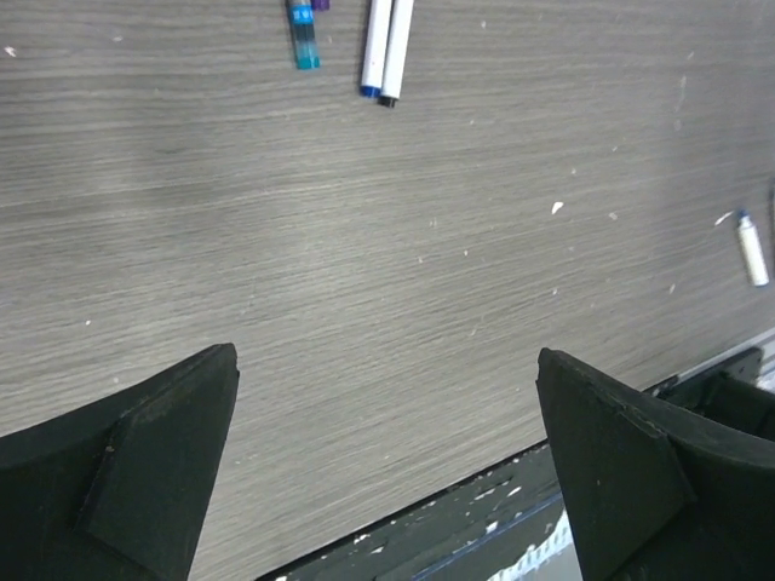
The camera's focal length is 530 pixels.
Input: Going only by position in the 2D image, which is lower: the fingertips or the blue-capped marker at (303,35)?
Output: the fingertips
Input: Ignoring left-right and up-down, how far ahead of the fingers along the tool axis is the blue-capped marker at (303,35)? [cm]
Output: approx. 16.0 cm
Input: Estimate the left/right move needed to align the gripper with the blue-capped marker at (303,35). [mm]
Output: left 39 mm
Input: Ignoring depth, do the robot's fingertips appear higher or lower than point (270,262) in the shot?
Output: lower
